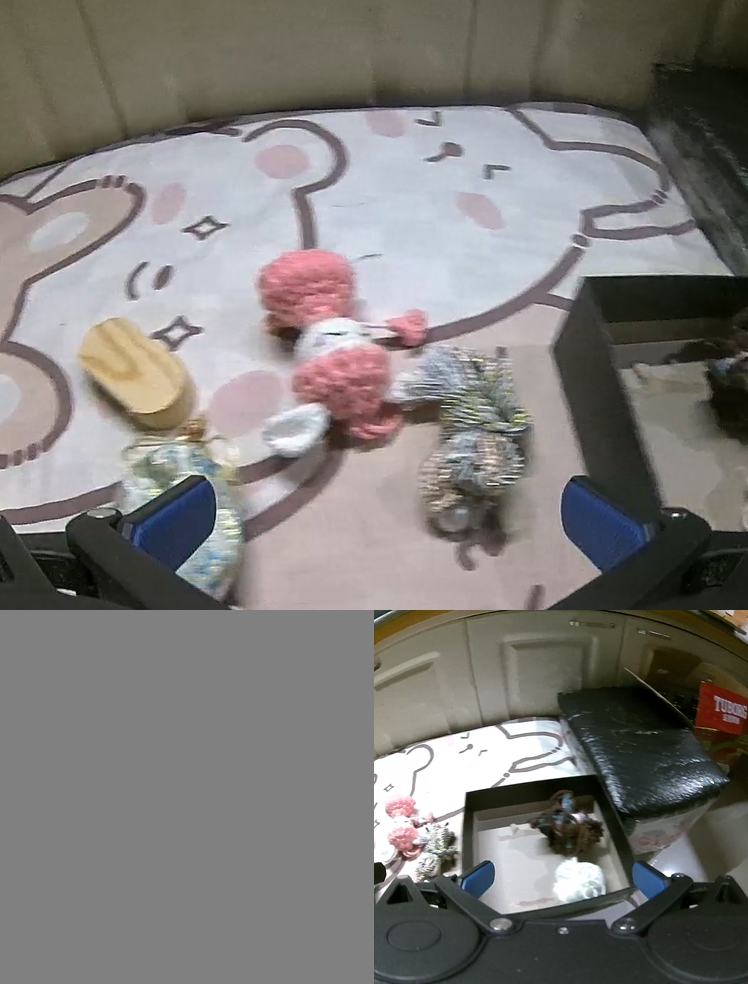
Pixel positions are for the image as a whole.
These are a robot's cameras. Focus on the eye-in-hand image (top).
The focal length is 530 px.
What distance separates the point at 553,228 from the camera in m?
0.398

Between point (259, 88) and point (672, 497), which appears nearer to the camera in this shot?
point (672, 497)

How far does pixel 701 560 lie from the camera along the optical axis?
0.241 ft

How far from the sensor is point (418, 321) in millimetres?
325

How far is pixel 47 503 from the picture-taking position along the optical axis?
266mm

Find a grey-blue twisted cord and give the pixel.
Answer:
(474, 429)

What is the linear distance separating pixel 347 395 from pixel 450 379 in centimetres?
5.7

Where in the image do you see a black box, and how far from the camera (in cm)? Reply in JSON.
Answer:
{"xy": [601, 408], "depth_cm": 25.7}

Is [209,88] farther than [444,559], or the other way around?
[209,88]

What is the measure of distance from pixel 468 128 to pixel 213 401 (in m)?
0.331

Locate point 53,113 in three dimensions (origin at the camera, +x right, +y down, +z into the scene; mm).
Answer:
(-326, -203, 441)

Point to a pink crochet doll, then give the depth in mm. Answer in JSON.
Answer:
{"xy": [334, 352], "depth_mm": 271}

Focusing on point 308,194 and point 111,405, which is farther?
point 308,194

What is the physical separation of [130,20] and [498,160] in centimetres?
35.5

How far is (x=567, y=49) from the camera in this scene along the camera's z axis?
0.456 metres

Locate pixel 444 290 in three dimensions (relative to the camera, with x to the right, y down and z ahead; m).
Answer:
(0.049, -0.010, 0.358)

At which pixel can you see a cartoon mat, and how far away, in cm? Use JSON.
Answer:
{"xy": [390, 183], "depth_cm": 42.6}

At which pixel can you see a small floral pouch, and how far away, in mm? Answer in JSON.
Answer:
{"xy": [169, 460], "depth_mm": 247}

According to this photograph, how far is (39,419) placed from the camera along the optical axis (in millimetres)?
303

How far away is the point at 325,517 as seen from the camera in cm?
26.4

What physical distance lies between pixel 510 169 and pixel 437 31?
0.488 ft

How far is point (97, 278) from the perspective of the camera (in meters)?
0.377
